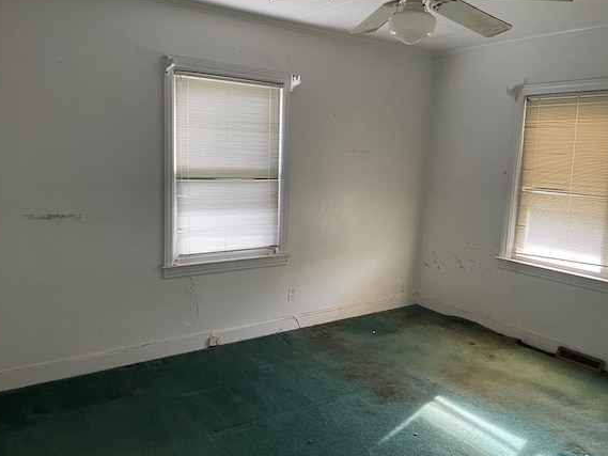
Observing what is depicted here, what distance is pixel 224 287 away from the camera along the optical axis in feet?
12.3

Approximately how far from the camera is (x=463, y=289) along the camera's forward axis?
4559mm

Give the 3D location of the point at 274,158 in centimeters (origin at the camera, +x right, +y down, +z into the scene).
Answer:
(-24, -55, 383)

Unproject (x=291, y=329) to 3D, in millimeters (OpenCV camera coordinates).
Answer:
(-108, 865, 4116)

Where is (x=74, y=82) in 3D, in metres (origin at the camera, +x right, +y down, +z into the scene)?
(-1.40, -0.89, 2.96)

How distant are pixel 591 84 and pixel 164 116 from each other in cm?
308

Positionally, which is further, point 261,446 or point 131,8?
point 131,8

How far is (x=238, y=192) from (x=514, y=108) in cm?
240

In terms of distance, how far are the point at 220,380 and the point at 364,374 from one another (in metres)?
1.00

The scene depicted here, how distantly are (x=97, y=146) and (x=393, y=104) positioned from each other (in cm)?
263

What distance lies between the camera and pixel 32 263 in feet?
9.70

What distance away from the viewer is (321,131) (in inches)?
159

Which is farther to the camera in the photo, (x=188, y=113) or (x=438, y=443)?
(x=188, y=113)

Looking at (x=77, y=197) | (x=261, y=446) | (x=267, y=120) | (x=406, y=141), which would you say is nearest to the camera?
(x=261, y=446)

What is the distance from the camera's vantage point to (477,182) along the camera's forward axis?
14.3 feet

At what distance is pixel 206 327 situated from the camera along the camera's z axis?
12.1 feet

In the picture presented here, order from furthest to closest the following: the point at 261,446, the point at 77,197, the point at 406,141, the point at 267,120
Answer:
the point at 406,141, the point at 267,120, the point at 77,197, the point at 261,446

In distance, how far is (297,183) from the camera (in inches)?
157

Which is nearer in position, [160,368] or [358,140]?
[160,368]

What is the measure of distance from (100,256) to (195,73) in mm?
1405

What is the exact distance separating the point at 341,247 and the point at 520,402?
190 centimetres

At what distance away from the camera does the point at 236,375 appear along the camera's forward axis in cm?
328

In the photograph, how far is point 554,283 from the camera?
3.83 meters
